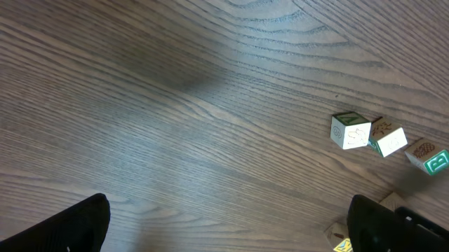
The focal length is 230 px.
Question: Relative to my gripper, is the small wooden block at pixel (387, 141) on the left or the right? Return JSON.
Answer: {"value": "right"}

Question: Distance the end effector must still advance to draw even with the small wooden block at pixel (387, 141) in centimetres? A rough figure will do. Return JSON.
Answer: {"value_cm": 16}

